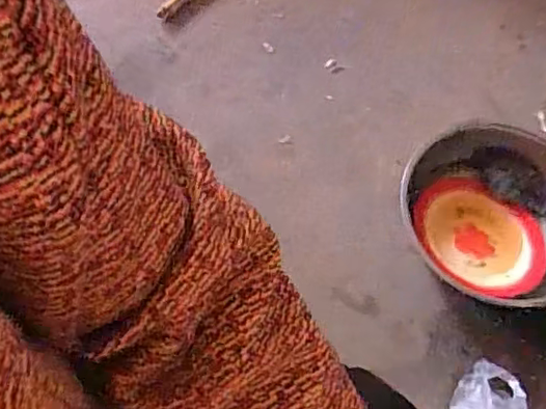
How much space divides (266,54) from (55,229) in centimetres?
105.0

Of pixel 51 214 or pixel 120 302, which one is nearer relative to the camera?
pixel 51 214

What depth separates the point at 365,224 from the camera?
1.080 metres

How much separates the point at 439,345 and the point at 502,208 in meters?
0.254

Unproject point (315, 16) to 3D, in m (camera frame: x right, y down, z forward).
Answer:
(0.082, -0.370, 1.233)

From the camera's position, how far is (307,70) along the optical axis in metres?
1.194

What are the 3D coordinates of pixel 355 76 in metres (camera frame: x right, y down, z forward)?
(0.157, -0.244, 1.197)

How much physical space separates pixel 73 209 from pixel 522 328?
948 mm

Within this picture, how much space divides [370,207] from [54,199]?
93.6 cm

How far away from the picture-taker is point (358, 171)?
1.117 m

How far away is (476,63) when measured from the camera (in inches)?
48.57

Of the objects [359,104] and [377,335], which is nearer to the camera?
[377,335]

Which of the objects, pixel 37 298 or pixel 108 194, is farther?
pixel 108 194

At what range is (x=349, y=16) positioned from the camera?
1.239 m

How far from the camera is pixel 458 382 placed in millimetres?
1002

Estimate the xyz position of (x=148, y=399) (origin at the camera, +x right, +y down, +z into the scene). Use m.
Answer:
(-0.061, 0.096, 0.304)

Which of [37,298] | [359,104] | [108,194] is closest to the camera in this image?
[37,298]

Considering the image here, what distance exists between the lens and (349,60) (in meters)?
1.199

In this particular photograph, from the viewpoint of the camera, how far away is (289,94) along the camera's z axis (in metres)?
1.178

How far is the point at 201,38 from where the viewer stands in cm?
120.6

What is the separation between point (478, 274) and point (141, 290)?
857 millimetres

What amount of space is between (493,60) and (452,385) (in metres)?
0.630

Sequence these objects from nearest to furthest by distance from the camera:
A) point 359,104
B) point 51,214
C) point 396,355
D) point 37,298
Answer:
1. point 51,214
2. point 37,298
3. point 396,355
4. point 359,104
